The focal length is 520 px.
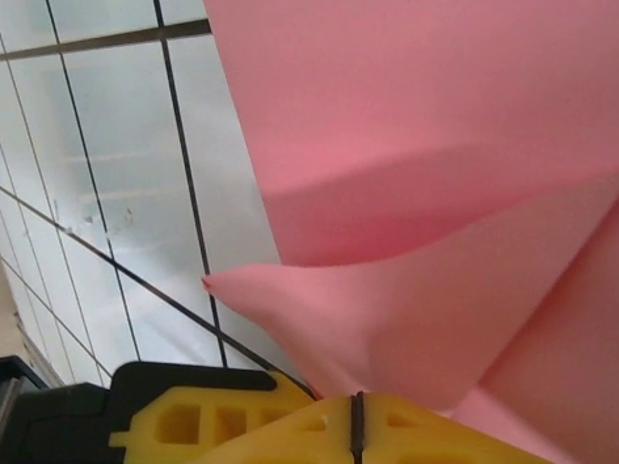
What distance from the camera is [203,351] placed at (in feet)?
0.669

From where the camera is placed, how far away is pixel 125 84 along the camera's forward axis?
0.603 ft

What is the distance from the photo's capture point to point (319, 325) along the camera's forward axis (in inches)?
4.81

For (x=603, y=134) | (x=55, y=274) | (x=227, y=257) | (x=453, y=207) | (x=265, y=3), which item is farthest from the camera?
(x=55, y=274)

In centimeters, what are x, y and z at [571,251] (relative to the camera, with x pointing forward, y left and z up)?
(7.4, -3.9, -0.3)

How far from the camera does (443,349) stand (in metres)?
0.099

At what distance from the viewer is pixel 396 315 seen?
0.104 m

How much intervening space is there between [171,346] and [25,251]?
292mm

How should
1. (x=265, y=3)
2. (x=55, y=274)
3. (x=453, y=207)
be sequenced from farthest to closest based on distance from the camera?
(x=55, y=274) > (x=265, y=3) > (x=453, y=207)

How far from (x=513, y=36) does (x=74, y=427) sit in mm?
117

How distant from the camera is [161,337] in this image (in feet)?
0.783

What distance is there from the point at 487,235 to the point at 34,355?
2.264ft

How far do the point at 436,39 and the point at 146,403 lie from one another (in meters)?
0.100

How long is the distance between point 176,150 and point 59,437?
0.089 m

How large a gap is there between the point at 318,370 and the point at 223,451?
0.058 m

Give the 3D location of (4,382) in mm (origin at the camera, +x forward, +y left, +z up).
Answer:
(136, 77, -38)

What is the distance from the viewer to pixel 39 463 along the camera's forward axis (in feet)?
0.368

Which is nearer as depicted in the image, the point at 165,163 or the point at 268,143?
the point at 268,143

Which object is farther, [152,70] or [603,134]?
[152,70]

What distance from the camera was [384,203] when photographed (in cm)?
10.3

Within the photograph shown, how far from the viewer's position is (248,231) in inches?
5.84

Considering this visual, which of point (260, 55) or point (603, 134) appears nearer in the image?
point (603, 134)

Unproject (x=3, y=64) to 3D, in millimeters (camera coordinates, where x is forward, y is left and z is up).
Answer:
(313, 178, 97)
